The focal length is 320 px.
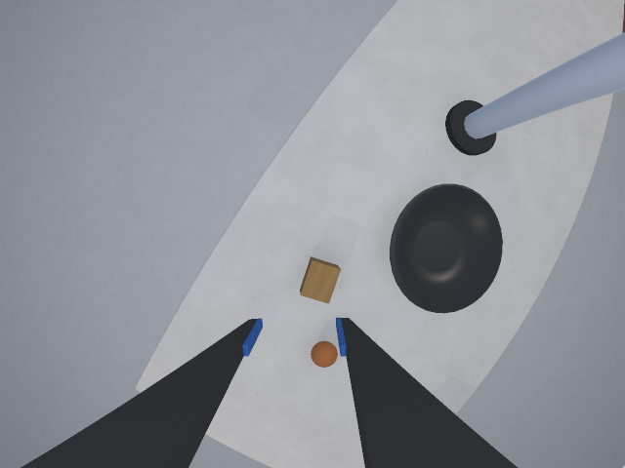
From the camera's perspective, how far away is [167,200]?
1270 millimetres

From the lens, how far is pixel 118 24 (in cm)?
119.3

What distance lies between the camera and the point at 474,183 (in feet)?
1.51

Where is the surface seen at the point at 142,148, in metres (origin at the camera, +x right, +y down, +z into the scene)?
(-0.764, -0.383, 1.249)

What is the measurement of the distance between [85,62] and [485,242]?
188.3cm

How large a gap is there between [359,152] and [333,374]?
345 mm

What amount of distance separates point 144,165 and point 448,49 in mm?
1273

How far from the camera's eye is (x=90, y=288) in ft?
4.18

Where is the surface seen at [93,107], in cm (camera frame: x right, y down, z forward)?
(-108.1, -62.4, 122.0)

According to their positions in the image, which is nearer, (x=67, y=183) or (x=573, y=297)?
(x=67, y=183)

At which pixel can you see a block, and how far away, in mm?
(319,280), 421 mm

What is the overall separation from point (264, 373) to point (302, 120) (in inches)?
15.45

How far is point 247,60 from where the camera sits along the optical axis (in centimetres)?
124.7

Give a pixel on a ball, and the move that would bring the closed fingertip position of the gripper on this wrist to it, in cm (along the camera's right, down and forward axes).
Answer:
(323, 354), offset (2.2, 13.2, 29.1)

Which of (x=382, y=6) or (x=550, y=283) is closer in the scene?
(x=382, y=6)

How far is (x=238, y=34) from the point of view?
1.24 meters

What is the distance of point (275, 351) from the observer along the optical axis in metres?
0.46

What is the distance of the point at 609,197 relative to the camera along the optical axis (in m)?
1.38

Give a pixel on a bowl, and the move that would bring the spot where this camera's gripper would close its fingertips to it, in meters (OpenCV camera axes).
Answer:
(445, 248), offset (0.212, -0.017, 0.325)
